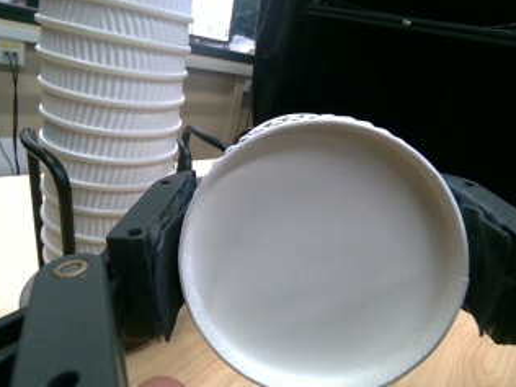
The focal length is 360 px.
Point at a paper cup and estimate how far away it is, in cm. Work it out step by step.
Location: (325, 291)
Edge pixels: (180, 250), (466, 250)
Size in pixels = 466 - 180 = 286 px
Physical size ≈ 6.5 cm
Distance = focal length · physical size / size in pixels = 360 · 6.5 / 286 = 8.2 cm
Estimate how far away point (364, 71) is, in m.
1.373
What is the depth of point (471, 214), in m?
0.085
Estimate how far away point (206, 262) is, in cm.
8.5
